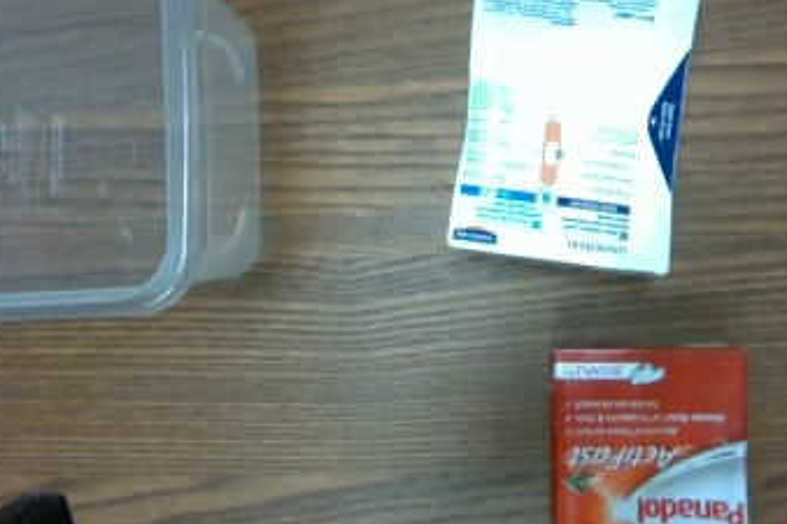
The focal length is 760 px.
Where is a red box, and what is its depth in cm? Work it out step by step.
Position in the image: (650, 401)
Edges: (555, 468), (746, 468)
Apparent span = 746 - 555 = 191 px
True span ≈ 6.8 cm
Distance = focal length * true span / apparent span = 760 * 6.8 / 191 = 27.1 cm
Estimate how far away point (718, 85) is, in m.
0.30
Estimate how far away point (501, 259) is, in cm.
31.2
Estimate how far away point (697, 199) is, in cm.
30.2
